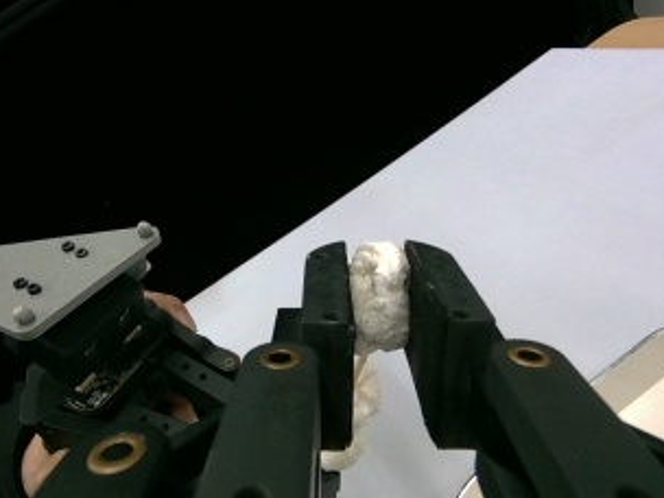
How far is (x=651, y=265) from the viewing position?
0.245 m

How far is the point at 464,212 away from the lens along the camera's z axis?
367mm

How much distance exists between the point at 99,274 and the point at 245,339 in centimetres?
22.4

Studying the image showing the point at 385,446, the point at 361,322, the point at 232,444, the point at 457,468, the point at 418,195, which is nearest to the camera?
the point at 232,444

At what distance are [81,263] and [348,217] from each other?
311 millimetres

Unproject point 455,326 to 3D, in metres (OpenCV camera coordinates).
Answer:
(0.019, 0.012, 0.075)

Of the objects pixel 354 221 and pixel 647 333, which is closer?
pixel 647 333

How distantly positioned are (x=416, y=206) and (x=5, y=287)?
31.5 cm

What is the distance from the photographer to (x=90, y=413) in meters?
0.187

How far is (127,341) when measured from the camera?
0.198 m

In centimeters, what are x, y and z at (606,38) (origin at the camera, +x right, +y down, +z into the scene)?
(29.2, -22.5, 50.2)

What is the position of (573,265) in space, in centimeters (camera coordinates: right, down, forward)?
(13.9, 0.9, 27.2)

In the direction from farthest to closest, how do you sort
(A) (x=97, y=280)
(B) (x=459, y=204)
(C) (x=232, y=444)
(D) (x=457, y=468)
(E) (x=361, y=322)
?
(B) (x=459, y=204)
(D) (x=457, y=468)
(A) (x=97, y=280)
(E) (x=361, y=322)
(C) (x=232, y=444)

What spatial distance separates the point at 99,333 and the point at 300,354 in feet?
0.430

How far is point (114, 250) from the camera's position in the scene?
6.83 inches

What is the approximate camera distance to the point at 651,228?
0.862 ft

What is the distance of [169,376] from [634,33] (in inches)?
21.17

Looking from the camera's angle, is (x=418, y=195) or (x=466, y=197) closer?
(x=466, y=197)

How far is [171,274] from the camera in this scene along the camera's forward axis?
3.460ft

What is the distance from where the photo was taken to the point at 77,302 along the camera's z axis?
16.3cm

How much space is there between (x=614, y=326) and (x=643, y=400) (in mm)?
44

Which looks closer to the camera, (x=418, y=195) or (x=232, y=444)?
(x=232, y=444)

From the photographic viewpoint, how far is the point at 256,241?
1074 millimetres
